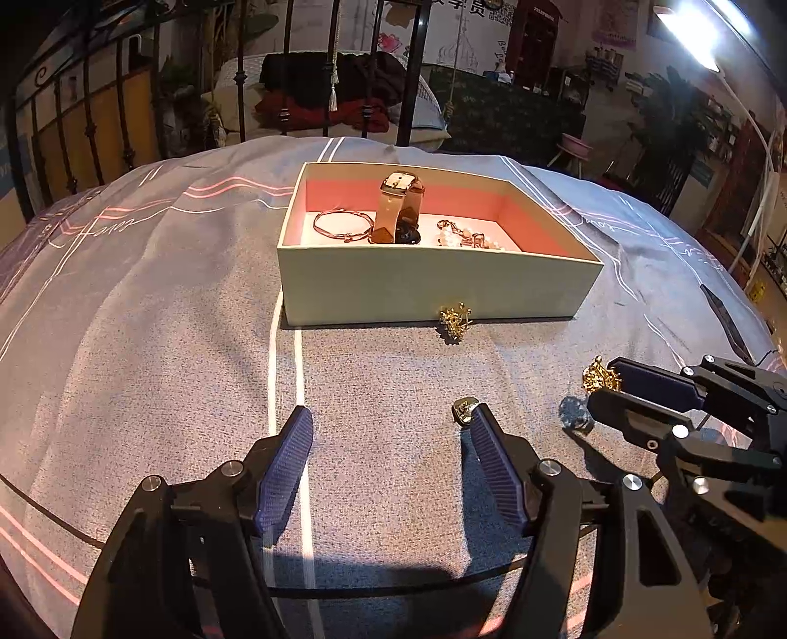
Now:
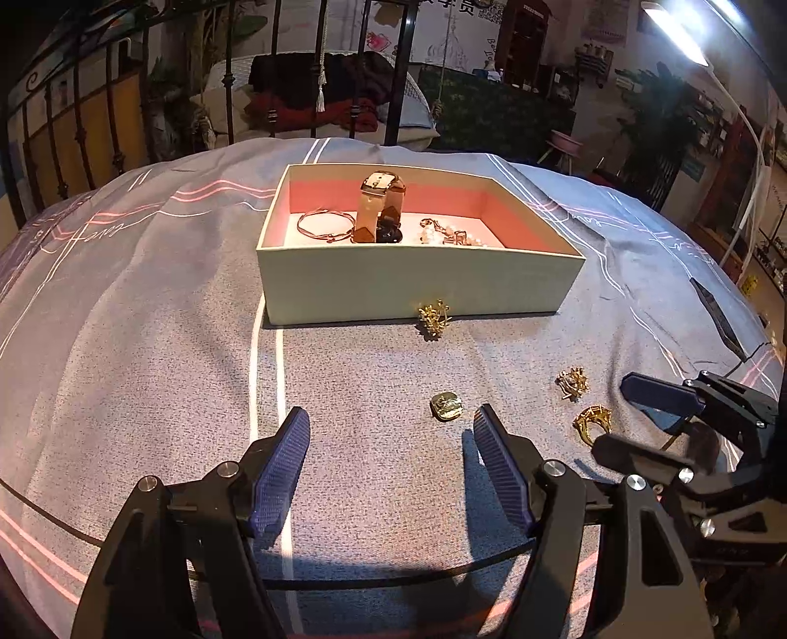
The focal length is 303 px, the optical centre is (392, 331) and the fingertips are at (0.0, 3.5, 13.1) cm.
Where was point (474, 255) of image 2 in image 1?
[493, 258]
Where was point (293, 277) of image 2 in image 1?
[314, 276]
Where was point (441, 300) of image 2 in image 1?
[463, 303]
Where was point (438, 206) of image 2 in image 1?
[455, 207]
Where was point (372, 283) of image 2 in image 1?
[394, 285]
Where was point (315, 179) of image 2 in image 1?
[332, 177]
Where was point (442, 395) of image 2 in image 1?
[465, 400]
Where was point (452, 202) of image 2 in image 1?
[469, 204]
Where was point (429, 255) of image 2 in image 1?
[449, 258]
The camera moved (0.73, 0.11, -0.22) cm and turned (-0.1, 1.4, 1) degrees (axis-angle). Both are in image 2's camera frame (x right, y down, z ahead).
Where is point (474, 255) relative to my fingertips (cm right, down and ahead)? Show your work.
In image 1: (493, 258)
Lens distortion: too large to triangulate
Estimated depth ≈ 15.1 cm
Right of the camera ≈ 4.3 cm
Down from the camera ≈ -4.0 cm
Offset = (right, down, depth) − fingertips = (4.3, -4.0, 15.1) − (0.0, 3.5, 13.1) = (4.3, -7.5, 2.0) cm
Between the fingers? no
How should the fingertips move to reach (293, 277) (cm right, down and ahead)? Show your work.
In image 1: (314, 276)
Lens distortion: too large to triangulate
Estimated depth ≈ 13.9 cm
Right of the camera ≈ -4.8 cm
Down from the camera ≈ -2.6 cm
Offset = (right, down, depth) − fingertips = (-4.8, -2.6, 13.9) − (0.0, 3.5, 13.1) = (-4.8, -6.1, 0.8) cm
Between the fingers? no
